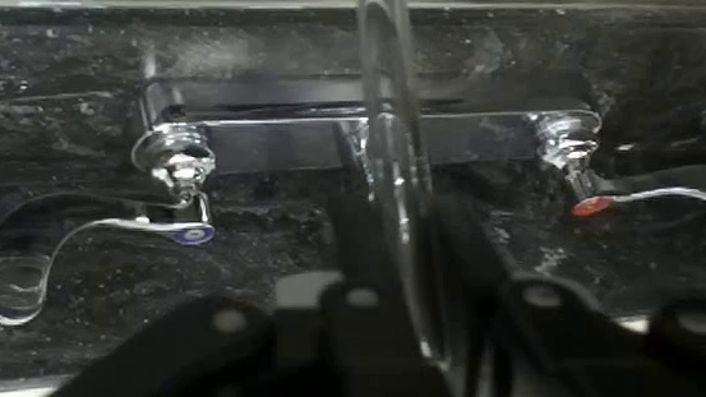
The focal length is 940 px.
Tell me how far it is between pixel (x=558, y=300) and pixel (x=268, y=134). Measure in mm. Around 314mm.
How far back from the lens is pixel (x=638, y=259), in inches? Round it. Depth: 22in.
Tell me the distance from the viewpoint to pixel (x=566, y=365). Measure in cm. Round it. Close to 11cm.
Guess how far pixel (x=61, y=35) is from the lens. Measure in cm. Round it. It's roughly 37cm from the lens.
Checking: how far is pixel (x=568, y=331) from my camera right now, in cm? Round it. Estimated at 13cm.
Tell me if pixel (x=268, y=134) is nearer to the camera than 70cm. yep
